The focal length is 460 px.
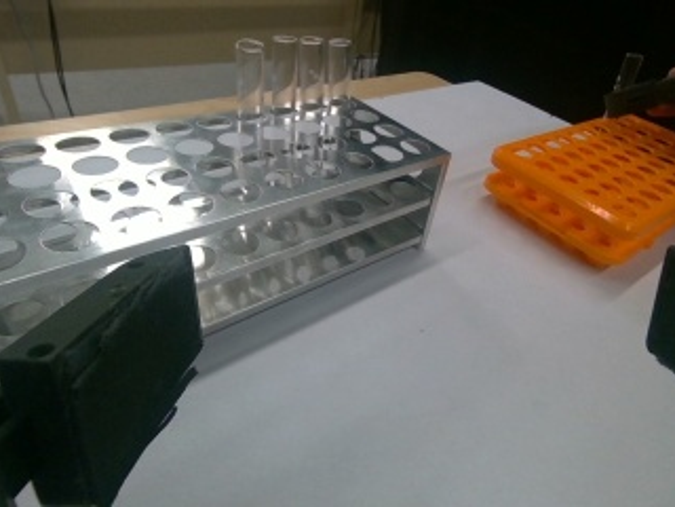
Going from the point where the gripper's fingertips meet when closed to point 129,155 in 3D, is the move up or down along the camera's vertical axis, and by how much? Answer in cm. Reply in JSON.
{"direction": "up", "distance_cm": 4.9}

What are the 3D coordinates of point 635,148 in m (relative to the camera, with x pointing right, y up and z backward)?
(0.271, 0.095, -0.392)

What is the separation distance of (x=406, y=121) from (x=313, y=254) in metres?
0.293

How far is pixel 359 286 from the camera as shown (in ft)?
0.930

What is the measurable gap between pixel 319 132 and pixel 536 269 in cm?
18.0

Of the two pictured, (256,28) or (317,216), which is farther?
(256,28)

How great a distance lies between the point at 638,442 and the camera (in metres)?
0.216

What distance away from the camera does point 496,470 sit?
19.9 cm

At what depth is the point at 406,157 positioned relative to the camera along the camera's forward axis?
0.263 meters

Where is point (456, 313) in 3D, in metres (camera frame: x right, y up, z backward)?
(0.073, -0.037, -0.274)

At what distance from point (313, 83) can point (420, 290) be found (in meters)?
0.149

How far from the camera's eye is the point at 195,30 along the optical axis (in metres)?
1.510

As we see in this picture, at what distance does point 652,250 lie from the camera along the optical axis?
0.357 metres

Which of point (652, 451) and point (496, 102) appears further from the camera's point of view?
point (496, 102)

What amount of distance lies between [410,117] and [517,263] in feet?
0.824

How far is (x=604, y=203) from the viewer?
11.98 inches

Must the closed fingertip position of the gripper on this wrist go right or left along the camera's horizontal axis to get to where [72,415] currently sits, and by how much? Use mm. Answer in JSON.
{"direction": "left", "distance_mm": 52}

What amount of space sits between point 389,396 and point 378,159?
0.128 meters

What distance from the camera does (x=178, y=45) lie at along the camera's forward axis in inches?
59.28

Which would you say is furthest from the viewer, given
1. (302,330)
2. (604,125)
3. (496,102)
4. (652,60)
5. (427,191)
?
(652,60)

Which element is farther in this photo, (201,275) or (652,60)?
(652,60)

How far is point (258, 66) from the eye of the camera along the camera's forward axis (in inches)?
9.96

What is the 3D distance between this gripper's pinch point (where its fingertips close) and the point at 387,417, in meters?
0.129

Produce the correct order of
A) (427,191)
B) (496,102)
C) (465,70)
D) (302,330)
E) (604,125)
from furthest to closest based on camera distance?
(465,70), (496,102), (604,125), (427,191), (302,330)

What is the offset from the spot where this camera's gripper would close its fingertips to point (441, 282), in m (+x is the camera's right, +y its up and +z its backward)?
(0.050, -0.017, -0.185)

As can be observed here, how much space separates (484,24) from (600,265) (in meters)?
1.219

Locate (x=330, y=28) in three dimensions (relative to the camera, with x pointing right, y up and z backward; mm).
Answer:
(-25, 867, -1769)
